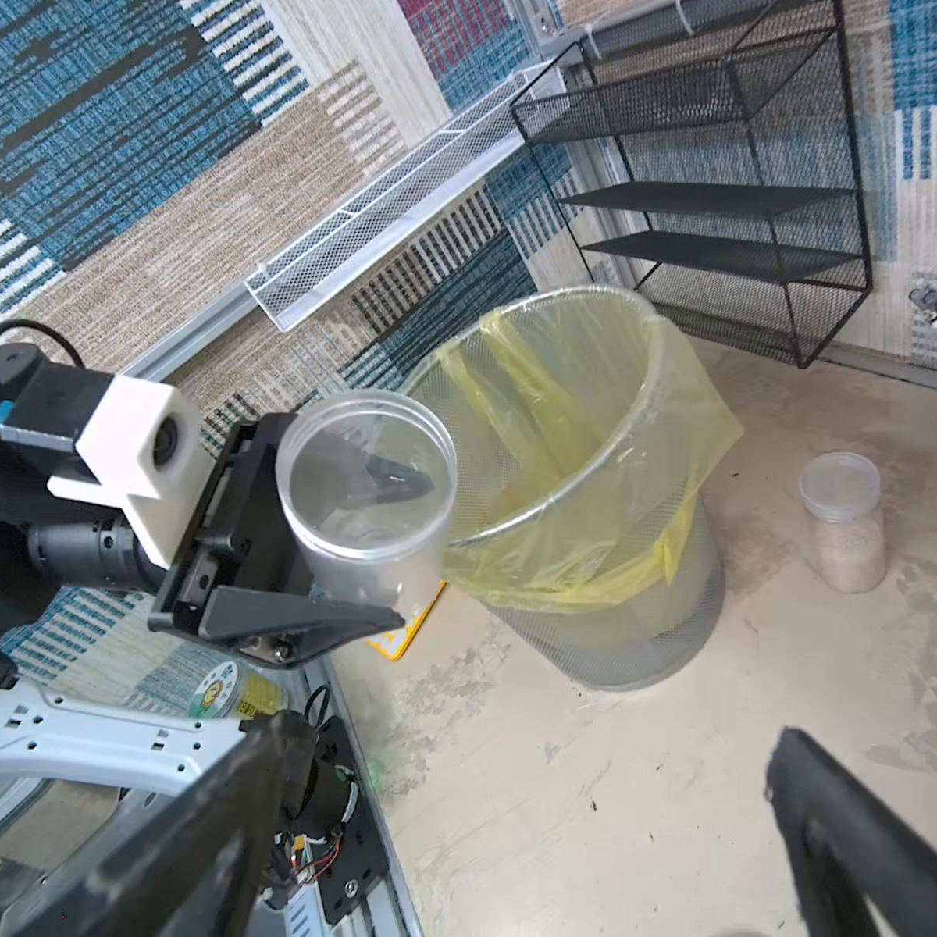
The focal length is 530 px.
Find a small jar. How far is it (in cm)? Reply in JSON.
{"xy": [840, 476], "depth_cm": 41.7}
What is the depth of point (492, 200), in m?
0.759
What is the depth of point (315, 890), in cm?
52.9
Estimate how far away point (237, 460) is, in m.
0.261
